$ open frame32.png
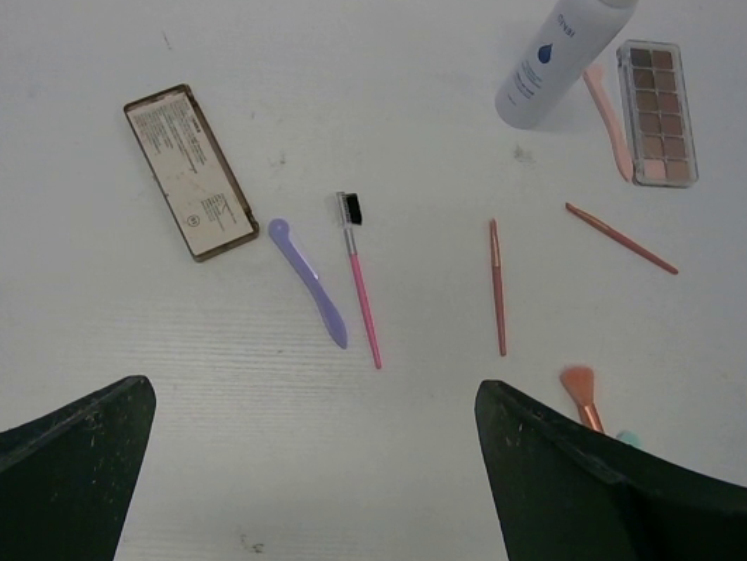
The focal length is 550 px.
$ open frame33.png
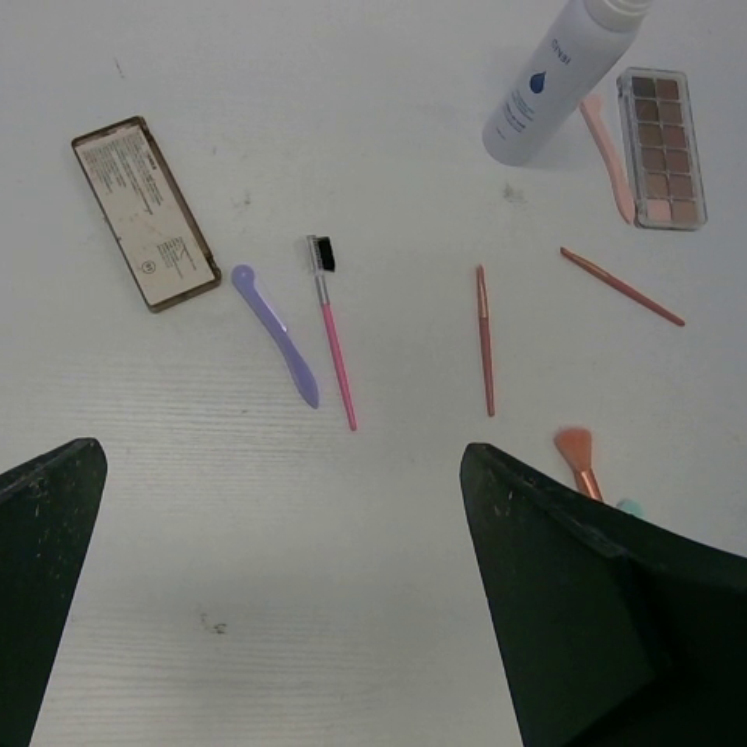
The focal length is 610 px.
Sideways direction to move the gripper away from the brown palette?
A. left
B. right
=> A.
